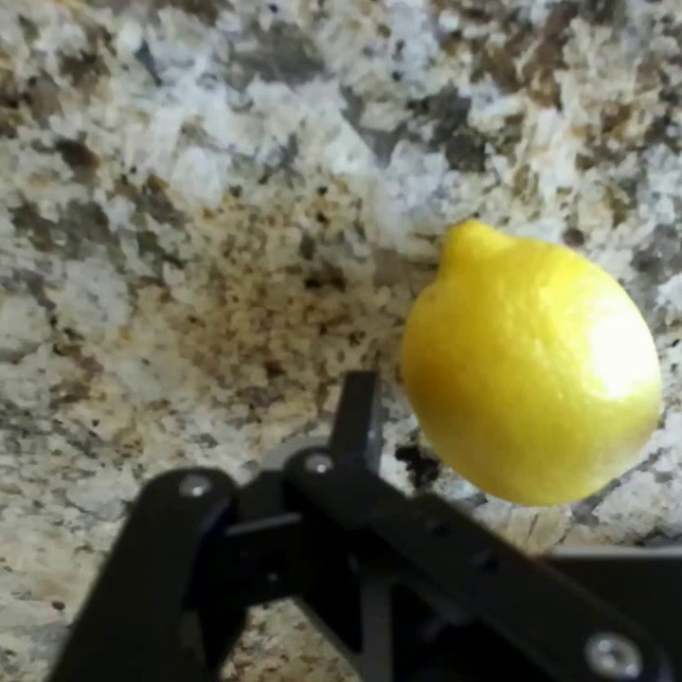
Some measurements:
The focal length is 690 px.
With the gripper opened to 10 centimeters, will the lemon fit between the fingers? yes
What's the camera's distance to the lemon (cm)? about 14.1 centimeters
